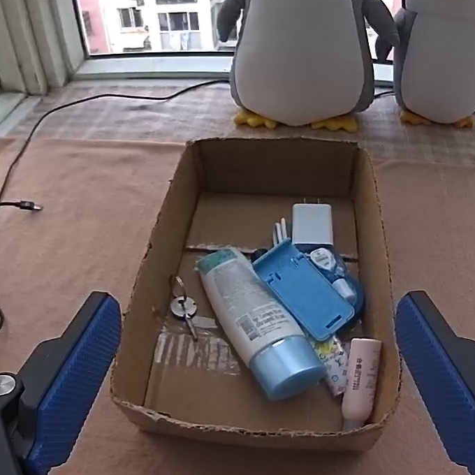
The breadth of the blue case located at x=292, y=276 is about 35 millimetres.
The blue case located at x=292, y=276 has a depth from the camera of 307 millimetres.
